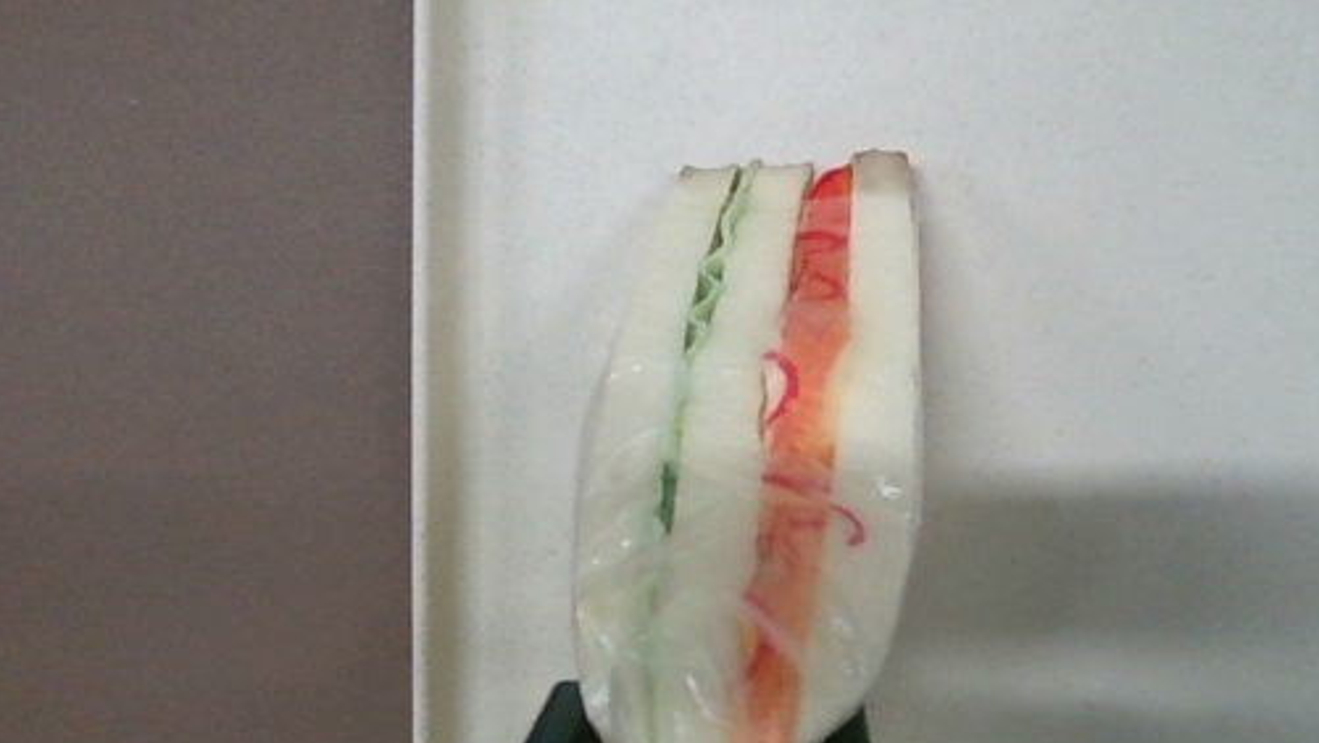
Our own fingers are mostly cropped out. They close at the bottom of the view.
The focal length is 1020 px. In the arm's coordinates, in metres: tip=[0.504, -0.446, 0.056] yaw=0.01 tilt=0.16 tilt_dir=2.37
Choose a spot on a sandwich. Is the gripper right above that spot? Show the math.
Sandwich: pixel (759, 478)
Where the gripper would land: (710, 736)
Gap right in the picture: about 0.011 m
Gap up in the picture: about 0.044 m
Picture right, in the arm's axes = (cos(yaw), sin(yaw)) = (cos(0.01), sin(0.01)) = (1.000, 0.010)
Picture up, in the arm's axes = (-sin(yaw), cos(yaw)) = (-0.010, 1.000)
Move = gap right * picture right + gap up * picture up = 0.011 * (1.000, 0.010) + 0.044 * (-0.010, 1.000) = (0.011, 0.044) m
New position = tip + move = (0.504, -0.446) + (0.011, 0.044) = (0.515, -0.402) m
Length of the move = sqrt(0.011^2 + 0.044^2) = 0.045 m
Lined up (within 0.02 m)? 0.045 >= 0.02, so no
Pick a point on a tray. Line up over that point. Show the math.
Tray: pixel (1201, 159)
Where the gripper would land: (710, 736)
Gap right in the picture: about 0.090 m
Gap up in the picture: about 0.098 m
Picture right, in the arm's axes = (cos(yaw), sin(yaw)) = (cos(0.01), sin(0.01)) = (1.000, 0.010)
Picture up, in the arm's axes = (-sin(yaw), cos(yaw)) = (-0.010, 1.000)
Move = gap right * picture right + gap up * picture up = 0.090 * (1.000, 0.010) + 0.098 * (-0.010, 1.000) = (0.089, 0.099) m
New position = tip + move = (0.504, -0.446) + (0.089, 0.099) = (0.593, -0.347) m
Length of the move = sqrt(0.089^2 + 0.099^2) = 0.133 m
Lined up to begin with (within 0.02 m)? 0.133 >= 0.02, so no
